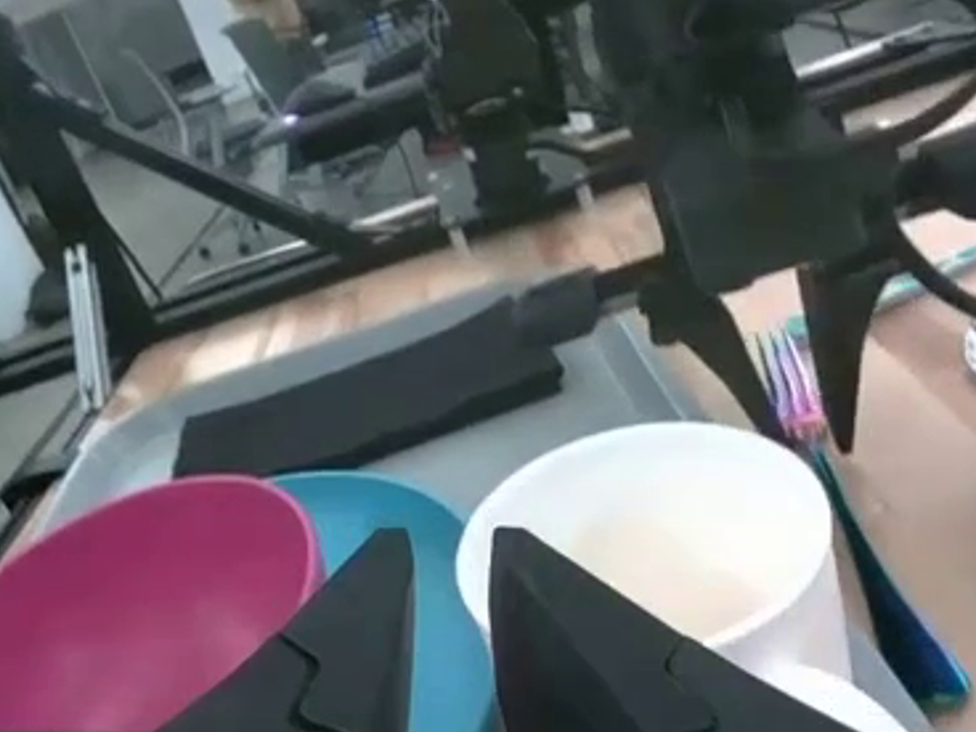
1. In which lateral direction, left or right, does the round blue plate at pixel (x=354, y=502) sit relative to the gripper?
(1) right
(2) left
2
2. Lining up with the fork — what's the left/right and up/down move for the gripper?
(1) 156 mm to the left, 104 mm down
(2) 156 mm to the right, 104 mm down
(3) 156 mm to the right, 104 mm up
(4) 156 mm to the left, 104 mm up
2
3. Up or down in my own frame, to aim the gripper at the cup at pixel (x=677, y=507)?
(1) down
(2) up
1
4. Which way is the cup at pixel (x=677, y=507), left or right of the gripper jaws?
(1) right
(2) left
1
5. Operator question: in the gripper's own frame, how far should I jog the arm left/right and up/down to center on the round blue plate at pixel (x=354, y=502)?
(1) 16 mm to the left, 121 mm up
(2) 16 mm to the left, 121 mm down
2
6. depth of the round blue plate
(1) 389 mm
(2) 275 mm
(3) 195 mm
1
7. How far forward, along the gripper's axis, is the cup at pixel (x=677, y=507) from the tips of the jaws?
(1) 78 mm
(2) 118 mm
2
